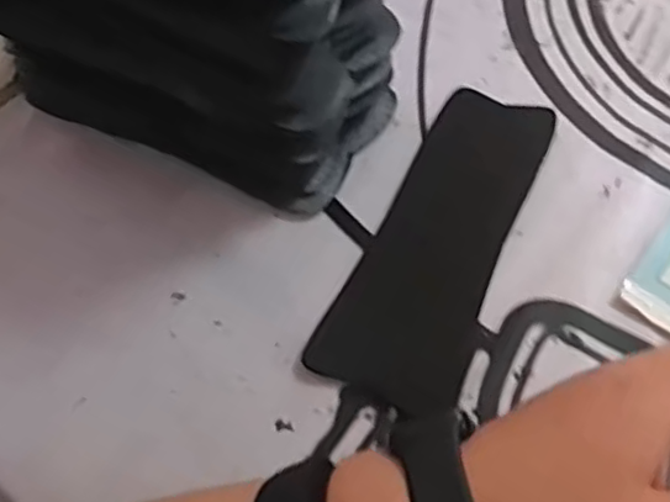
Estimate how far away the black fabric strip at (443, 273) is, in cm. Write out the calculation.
Opposite edges: (524, 106), (375, 406)
Physical span ≈ 17.8 cm
Apparent span = √((524 − 375)² + (406 − 106)²) = 335 px
Focal length ≈ 740 px
Depth = focal length × physical span / apparent span = 740 × 17.8 / 335 = 39.3 cm
